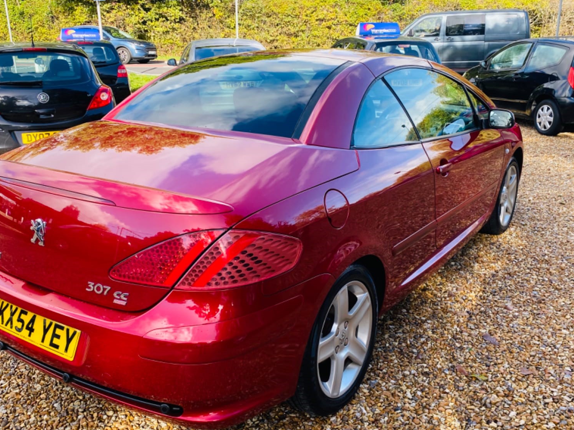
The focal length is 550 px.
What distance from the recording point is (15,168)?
2204 mm

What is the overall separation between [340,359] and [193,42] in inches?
380

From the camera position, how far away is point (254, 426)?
2.38 meters

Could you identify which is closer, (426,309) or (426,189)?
(426,189)

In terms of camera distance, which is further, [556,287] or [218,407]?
[556,287]

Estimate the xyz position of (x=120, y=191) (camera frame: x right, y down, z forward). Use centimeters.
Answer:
(-58, -8, 190)

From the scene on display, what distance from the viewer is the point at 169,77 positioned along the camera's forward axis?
3.25 meters

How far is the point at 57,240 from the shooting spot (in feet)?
6.37

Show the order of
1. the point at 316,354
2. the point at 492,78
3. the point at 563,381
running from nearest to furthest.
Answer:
the point at 316,354 < the point at 563,381 < the point at 492,78

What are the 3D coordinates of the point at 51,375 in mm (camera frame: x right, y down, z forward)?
(-898, 613, 2088)

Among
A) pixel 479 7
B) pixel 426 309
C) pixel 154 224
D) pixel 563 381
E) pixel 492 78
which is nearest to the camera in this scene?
pixel 154 224

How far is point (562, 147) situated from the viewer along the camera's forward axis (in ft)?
27.4

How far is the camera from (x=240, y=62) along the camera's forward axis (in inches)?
124

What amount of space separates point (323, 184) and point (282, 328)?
59 centimetres

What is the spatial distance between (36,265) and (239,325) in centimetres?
83

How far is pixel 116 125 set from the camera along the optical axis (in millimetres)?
2747

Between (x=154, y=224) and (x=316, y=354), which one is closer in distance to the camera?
(x=154, y=224)

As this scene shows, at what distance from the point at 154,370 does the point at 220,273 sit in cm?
39

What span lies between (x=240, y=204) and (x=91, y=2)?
113 ft

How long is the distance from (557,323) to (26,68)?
5.94 metres

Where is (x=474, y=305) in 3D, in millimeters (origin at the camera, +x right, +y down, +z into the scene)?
(1213, 584, 3530)

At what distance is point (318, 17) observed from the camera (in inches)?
1047

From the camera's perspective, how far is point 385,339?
3.10 m
